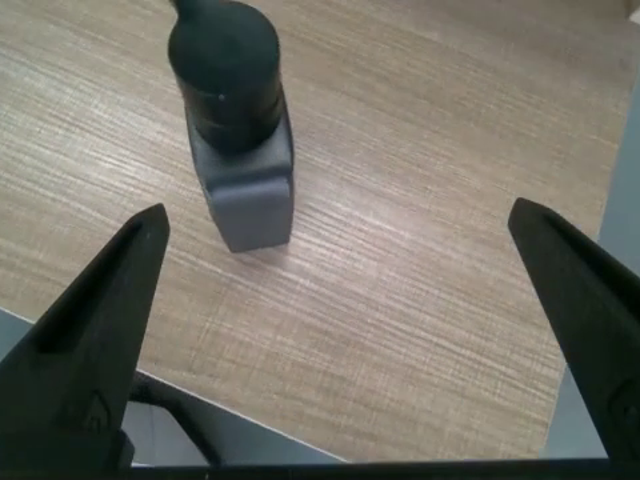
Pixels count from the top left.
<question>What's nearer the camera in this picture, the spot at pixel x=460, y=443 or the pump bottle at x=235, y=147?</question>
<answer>pump bottle at x=235, y=147</answer>
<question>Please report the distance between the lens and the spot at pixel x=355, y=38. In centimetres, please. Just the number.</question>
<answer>27.6</answer>
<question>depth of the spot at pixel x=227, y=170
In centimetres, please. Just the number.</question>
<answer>13.5</answer>
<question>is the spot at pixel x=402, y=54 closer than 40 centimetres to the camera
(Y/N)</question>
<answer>Y.</answer>
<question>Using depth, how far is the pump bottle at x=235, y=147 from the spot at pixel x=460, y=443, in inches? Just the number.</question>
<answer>7.3</answer>
